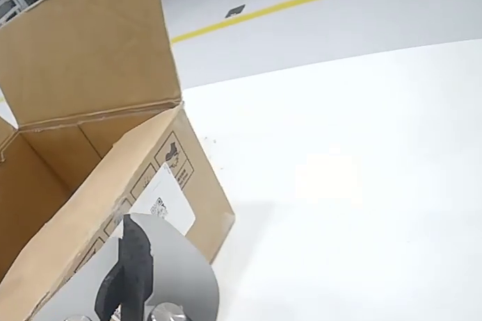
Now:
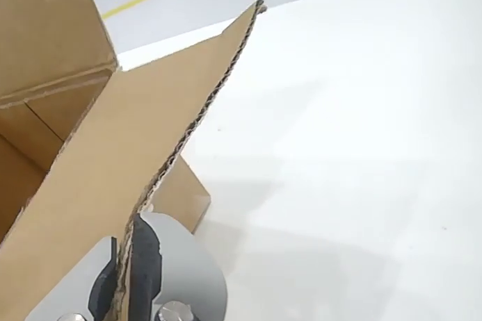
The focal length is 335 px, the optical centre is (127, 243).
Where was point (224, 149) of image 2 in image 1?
[232, 182]
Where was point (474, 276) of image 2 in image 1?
[435, 273]
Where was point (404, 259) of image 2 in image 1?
[384, 263]
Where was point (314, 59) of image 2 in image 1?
[302, 115]
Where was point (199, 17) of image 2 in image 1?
[182, 74]
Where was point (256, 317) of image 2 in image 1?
[271, 312]
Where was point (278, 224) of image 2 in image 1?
[283, 240]
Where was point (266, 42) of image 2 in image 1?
[261, 100]
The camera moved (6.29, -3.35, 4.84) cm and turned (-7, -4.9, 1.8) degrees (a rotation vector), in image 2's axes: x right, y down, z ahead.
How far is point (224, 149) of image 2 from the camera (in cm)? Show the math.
In image 1: (232, 182)
Lens distortion: small
With the camera's turn undone = (232, 182) rotated by (7, 4.9, -1.8) degrees = (266, 132)
Disparity in x = 266 - 224 = 42 px
Pixels from centre = 266 - 127 = 139 px
Depth = (focal length × move right - pixels from centre × move ahead) / disparity = (335 × 6.29 - 139 × 4.84) / 42 = (2107.15 - 672.76) / 42 = 1434.39 / 42 = 34.2 cm
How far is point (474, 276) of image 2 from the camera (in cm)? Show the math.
In image 1: (435, 273)
Lens distortion: too large to triangulate
Depth by eye ≈ 18.4 cm
